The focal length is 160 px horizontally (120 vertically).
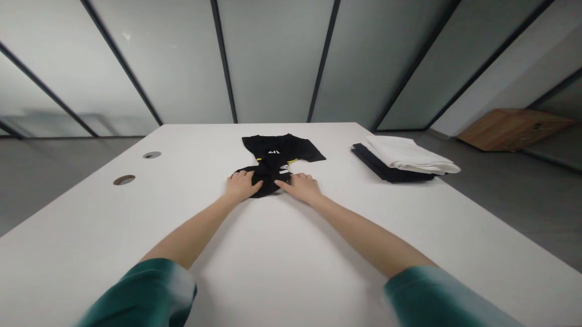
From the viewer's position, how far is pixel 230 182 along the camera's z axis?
451 mm

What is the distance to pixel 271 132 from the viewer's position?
83.0 cm

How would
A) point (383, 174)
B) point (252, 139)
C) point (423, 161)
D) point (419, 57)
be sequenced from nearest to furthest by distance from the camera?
point (423, 161)
point (383, 174)
point (252, 139)
point (419, 57)

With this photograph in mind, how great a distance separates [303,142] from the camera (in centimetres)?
74.1

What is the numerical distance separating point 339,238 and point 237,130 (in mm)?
771

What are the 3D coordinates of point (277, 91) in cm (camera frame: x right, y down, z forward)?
(-16.6, -114.2, 182.3)

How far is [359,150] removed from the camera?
28.33 inches

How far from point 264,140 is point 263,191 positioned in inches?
14.86

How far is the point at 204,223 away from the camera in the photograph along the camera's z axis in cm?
32.0

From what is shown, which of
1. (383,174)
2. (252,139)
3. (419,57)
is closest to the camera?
(383,174)

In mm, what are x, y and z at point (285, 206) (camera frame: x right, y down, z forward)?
(-17, 157, 436)

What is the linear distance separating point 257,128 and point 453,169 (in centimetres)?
79.8

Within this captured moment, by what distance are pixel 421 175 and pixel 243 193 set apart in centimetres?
60.4

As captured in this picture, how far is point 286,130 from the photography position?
866 mm

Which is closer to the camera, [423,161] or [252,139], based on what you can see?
[423,161]

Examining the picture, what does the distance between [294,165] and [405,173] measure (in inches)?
14.96

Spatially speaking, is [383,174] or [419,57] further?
[419,57]

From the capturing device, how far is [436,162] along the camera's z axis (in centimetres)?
52.8

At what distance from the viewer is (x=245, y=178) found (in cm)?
45.5

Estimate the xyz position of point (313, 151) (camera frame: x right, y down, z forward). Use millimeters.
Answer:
(91, -73, 700)

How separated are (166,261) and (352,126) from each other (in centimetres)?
110.4

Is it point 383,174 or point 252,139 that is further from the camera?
point 252,139

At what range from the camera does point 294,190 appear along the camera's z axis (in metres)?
0.441
